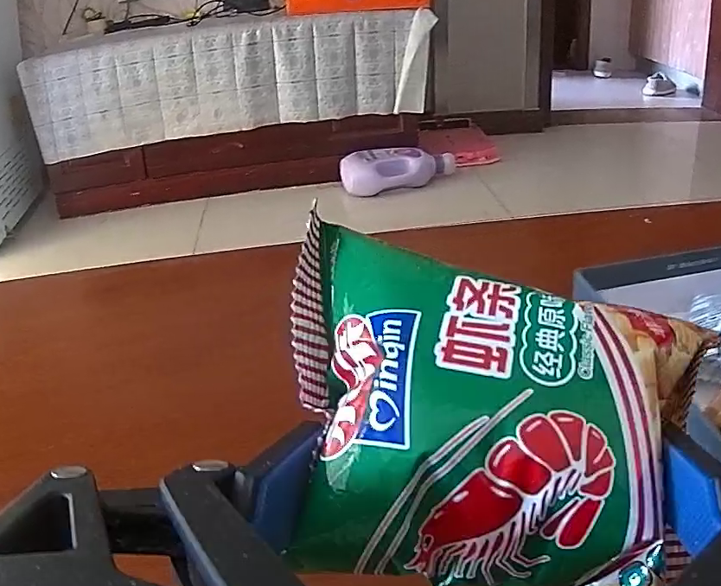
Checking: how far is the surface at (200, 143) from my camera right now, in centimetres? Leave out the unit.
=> 180
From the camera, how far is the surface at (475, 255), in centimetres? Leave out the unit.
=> 44
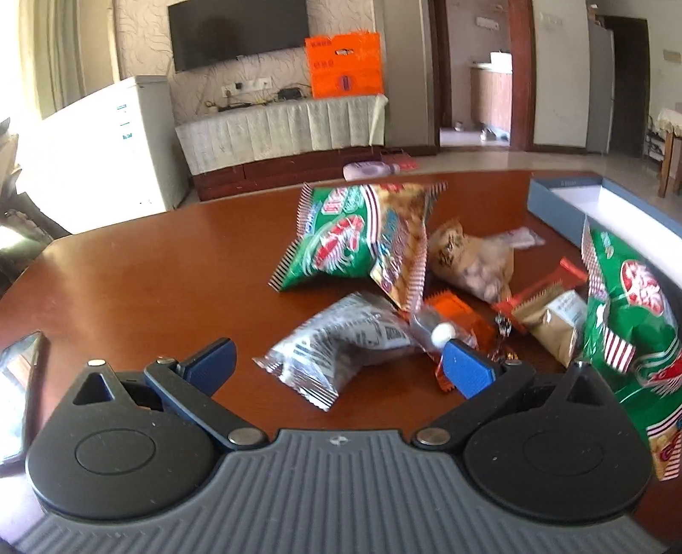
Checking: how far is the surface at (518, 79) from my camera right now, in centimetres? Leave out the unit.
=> 211
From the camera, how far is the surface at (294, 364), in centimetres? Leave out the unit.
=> 16
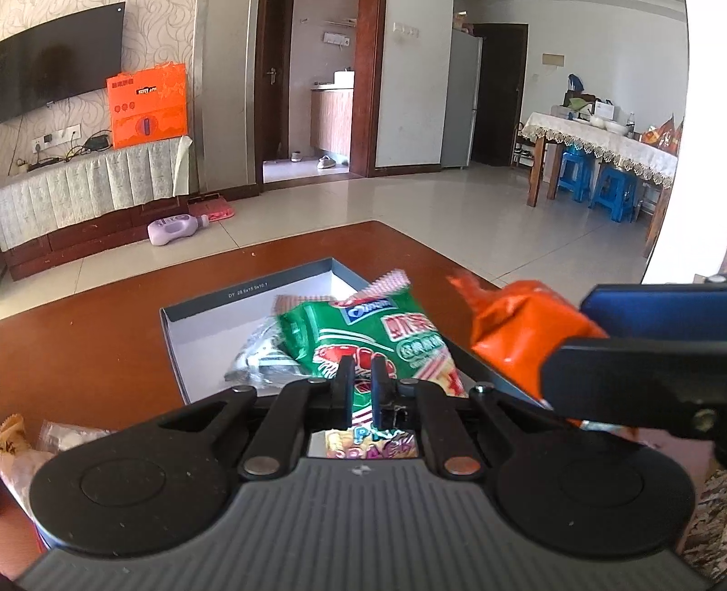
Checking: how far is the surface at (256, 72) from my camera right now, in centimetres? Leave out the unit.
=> 173
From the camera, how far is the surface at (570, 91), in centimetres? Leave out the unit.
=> 301
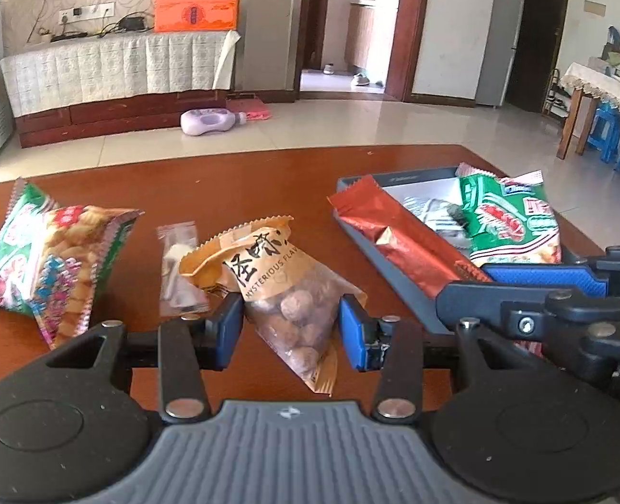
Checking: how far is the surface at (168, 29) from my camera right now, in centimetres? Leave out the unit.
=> 134
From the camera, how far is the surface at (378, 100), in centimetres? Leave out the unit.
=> 249
